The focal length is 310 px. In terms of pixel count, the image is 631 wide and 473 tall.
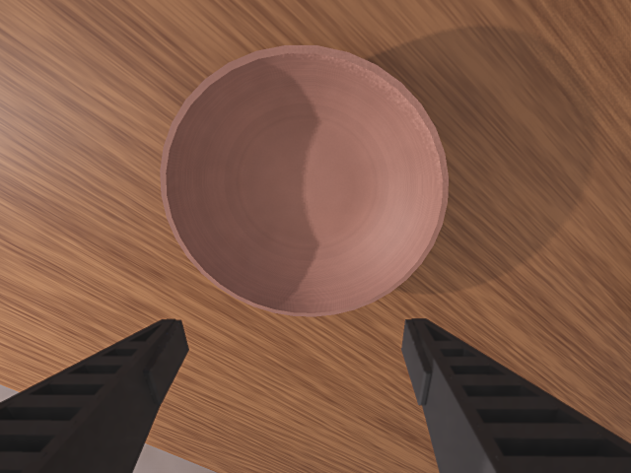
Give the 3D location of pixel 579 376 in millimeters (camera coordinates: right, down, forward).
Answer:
(235, 125, 277)

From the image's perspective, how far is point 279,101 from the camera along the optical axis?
166 millimetres

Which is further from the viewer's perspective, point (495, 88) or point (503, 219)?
point (503, 219)

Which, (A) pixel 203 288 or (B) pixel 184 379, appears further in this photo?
(B) pixel 184 379

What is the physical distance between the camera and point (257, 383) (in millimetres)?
295

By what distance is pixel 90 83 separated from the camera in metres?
0.175

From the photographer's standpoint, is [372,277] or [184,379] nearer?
[372,277]

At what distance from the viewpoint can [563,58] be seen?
16.2 centimetres

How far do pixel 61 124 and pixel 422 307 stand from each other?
0.896 ft

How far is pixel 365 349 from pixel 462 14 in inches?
9.43

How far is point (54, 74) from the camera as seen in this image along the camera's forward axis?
0.568ft

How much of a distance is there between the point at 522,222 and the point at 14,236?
0.357 metres

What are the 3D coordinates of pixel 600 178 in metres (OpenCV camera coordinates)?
(0.176, -0.036, 0.192)

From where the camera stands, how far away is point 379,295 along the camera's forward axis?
0.193 meters

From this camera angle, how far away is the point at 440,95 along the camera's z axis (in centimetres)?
17.2

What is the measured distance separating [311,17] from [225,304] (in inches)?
7.98

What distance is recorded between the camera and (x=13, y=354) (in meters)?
0.286
